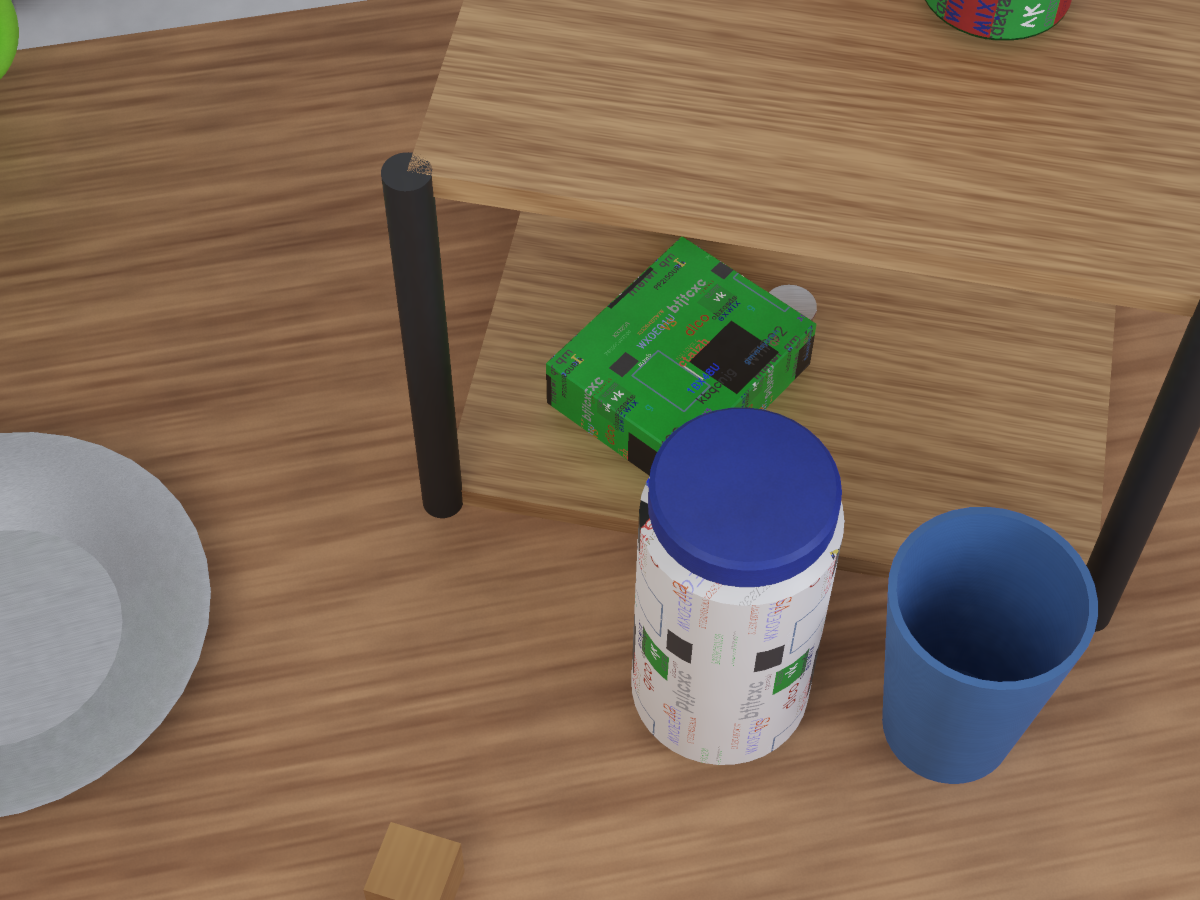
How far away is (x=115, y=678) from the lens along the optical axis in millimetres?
767

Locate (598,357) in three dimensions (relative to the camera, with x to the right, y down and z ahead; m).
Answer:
(-0.001, -0.038, 0.810)

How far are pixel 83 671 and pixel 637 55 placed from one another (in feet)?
1.051

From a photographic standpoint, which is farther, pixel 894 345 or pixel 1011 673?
pixel 894 345

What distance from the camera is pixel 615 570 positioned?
802mm

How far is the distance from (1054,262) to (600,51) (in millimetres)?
171

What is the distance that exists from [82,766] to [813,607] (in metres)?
0.279

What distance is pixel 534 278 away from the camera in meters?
0.871

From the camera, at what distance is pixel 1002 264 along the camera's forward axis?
24.81 inches

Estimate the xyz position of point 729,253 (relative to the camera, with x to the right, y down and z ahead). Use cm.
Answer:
(5.7, -8.7, 87.9)

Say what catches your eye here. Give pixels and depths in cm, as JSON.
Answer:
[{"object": "jar", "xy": [733, 582], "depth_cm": 63.9}, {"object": "cup", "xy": [982, 627], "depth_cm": 75.0}]

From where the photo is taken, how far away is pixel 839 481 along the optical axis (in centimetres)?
65.0

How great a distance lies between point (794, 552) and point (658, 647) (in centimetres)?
8.4

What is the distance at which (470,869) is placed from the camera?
732 mm

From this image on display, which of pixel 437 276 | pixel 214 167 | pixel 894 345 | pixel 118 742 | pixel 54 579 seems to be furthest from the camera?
pixel 214 167

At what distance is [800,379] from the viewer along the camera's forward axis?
2.762 ft

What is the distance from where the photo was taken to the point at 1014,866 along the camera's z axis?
73.4 centimetres

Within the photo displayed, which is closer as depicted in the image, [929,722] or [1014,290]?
[929,722]
